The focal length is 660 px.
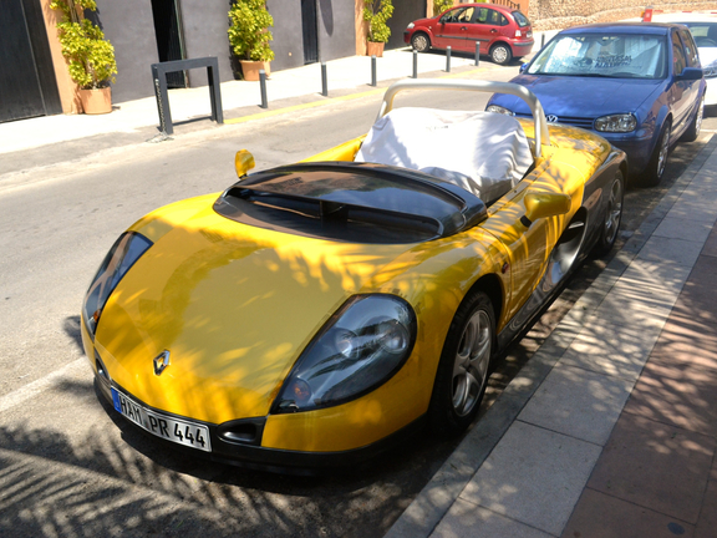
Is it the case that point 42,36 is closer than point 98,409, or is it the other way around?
point 98,409

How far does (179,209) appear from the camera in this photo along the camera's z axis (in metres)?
3.95

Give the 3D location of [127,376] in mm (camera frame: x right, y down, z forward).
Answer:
(-1008, 470, 2865)

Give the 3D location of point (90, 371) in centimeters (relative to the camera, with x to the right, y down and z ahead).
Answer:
(-165, 63, 403)

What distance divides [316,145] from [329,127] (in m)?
1.65

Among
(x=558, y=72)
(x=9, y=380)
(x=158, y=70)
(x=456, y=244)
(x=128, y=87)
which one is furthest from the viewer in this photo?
(x=128, y=87)

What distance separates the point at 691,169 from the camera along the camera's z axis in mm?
8407

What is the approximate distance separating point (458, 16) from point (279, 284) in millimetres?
22921

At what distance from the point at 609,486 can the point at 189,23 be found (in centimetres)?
1625

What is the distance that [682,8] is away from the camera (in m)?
42.7

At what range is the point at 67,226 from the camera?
6.92 meters

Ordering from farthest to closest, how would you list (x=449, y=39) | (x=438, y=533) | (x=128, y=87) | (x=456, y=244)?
(x=449, y=39) > (x=128, y=87) > (x=456, y=244) > (x=438, y=533)

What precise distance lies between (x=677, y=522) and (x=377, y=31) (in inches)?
880

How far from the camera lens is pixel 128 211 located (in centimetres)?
736

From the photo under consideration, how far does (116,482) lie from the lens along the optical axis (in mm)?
3027

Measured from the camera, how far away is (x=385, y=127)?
4.81m

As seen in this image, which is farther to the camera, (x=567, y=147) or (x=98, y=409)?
(x=567, y=147)

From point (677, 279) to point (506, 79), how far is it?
1494 centimetres

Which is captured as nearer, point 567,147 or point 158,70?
point 567,147

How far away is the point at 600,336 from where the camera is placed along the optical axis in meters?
4.32

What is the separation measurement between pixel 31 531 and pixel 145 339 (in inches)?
35.5

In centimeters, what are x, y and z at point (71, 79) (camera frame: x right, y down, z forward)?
(-584, -386, 1336)

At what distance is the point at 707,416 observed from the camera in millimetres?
3505
